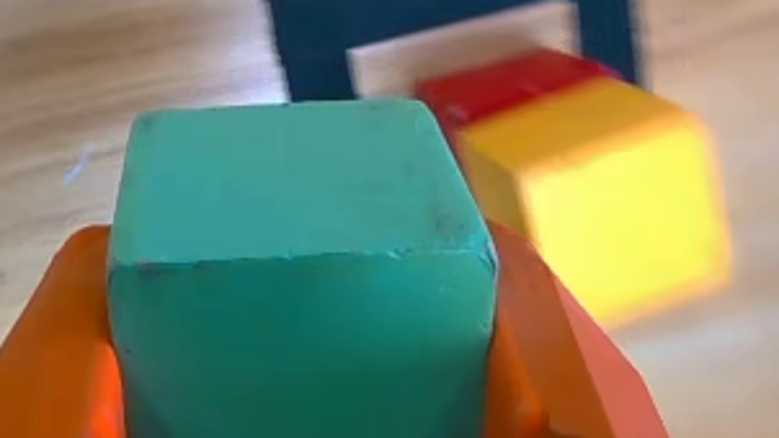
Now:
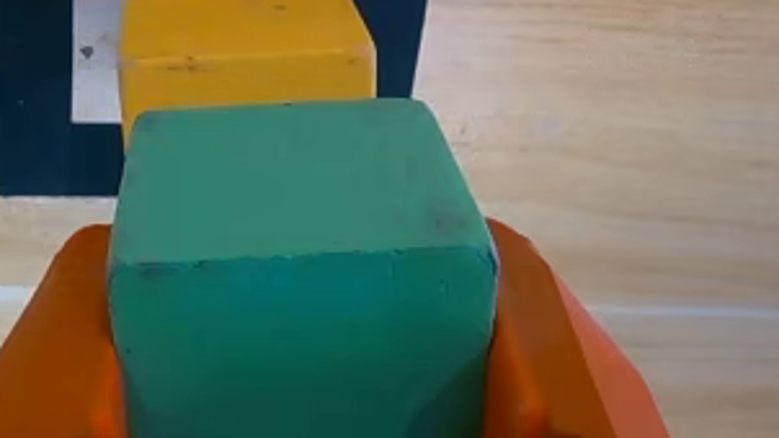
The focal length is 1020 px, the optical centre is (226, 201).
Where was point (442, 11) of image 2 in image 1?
[663, 85]
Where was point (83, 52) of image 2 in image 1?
hidden
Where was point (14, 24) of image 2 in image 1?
hidden
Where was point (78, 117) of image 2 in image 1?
hidden
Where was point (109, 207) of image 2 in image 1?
hidden
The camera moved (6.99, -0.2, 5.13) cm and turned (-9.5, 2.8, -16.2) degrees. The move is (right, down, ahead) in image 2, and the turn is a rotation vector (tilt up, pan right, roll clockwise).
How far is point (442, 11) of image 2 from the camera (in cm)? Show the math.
Match in image 1: (663, 85)
Lens distortion: small
Corrected for the turn = (663, 85) rotated by (9.5, -2.8, 16.2) degrees = (653, 37)
Disparity in x = 653 − 442 = 211 px
Pixels from centre = 653 − 226 = 427 px
Depth = (focal length × move right − pixels from centre × move ahead) / disparity = (1020 × 6.99 − 427 × 5.13) / 211 = (7129.8 − 2190.51) / 211 = 4939.29 / 211 = 23.4 cm
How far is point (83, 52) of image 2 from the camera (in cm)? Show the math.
Match in image 1: hidden, so can't triangulate
Estimated depth ≈ 23.8 cm
